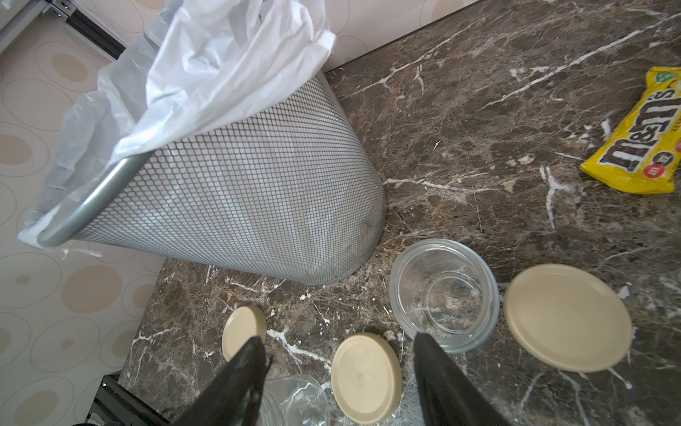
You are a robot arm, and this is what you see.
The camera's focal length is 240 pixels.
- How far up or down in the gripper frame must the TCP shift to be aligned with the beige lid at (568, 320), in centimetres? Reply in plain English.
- Go 8.0 centimetres down.
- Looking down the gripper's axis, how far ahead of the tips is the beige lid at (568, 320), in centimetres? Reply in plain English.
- Roughly 8.2 centimetres ahead of the tips.
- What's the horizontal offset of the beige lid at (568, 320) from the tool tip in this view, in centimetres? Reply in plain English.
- For the beige lid at (568, 320): 19.5 centimetres right.
